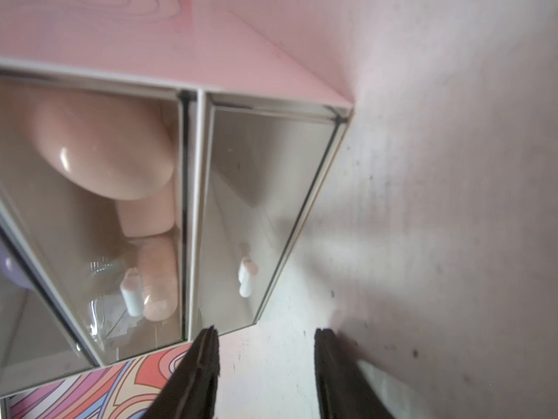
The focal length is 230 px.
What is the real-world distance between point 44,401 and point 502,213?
73.7 centimetres

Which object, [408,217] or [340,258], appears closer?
[408,217]

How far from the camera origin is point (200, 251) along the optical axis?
0.308 feet

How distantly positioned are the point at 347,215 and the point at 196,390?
0.230 ft

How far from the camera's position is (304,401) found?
0.396 feet

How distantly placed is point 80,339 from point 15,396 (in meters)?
0.59

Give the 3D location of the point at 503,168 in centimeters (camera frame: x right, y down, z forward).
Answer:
(4.3, -0.7, 4.6)

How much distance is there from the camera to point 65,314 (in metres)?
0.09

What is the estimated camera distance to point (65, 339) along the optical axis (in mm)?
108

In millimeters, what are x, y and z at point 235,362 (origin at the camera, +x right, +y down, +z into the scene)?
(-45, 147, 240)

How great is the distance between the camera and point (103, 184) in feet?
0.21

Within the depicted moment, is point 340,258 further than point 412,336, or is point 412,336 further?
point 340,258

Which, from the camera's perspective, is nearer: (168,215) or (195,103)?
(195,103)

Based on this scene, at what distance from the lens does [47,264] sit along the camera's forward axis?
73mm

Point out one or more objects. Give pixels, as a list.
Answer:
- bottom drawer [265,189]

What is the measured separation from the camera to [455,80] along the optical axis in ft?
0.17

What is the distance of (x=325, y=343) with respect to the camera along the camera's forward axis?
8.4cm

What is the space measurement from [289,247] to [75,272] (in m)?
0.09
